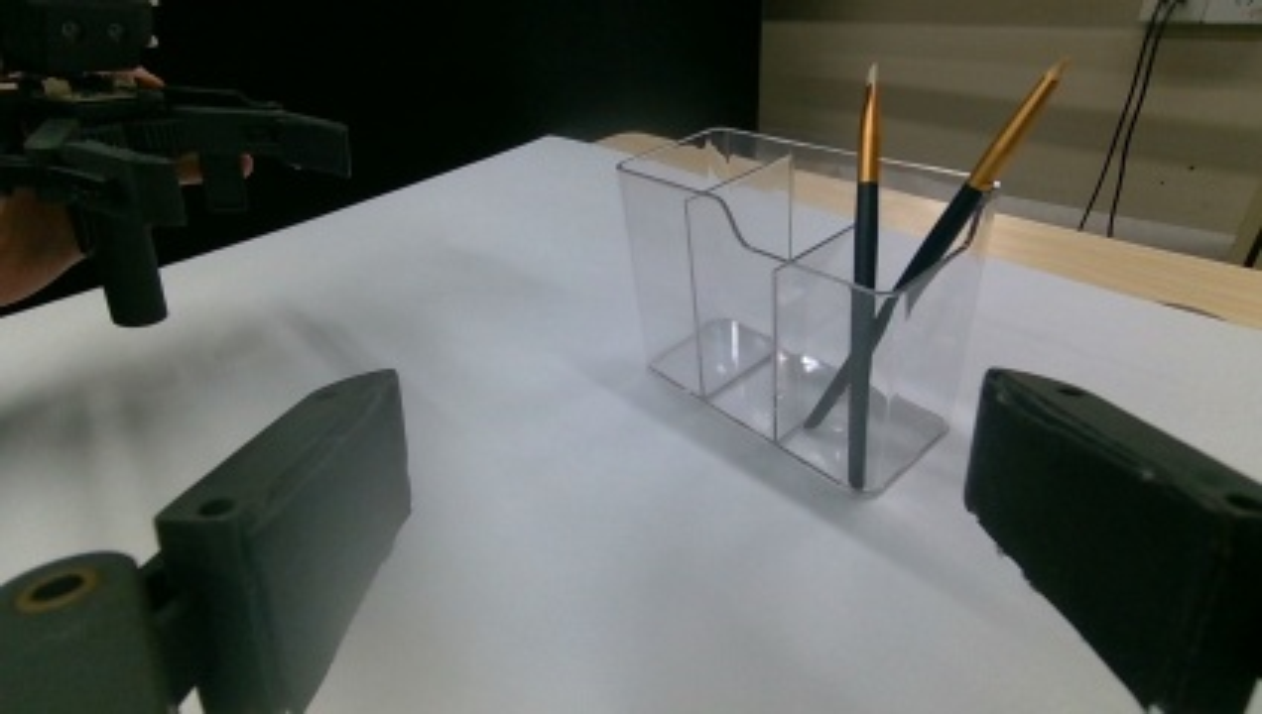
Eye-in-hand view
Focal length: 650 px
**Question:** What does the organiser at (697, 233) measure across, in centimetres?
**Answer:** 13.1

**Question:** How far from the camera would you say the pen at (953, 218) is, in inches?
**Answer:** 8.1

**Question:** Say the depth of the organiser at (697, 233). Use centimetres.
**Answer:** 23.4

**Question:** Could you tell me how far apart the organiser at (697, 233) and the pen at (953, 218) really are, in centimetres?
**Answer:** 8.4

